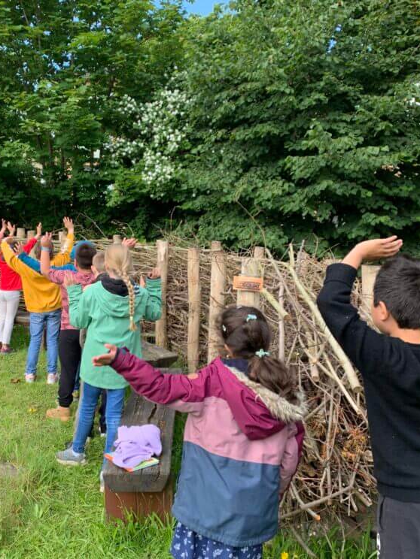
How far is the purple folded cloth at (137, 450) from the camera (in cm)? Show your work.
Opposite edges: (107, 455), (160, 455)
Physical size ≈ 34.2 cm
Size in the image = 160 − 107 = 53 px
Focal length ≈ 470 px
Depth = focal length × physical size ÷ size in the image = 470 × 34.2 ÷ 53 = 303.3 cm
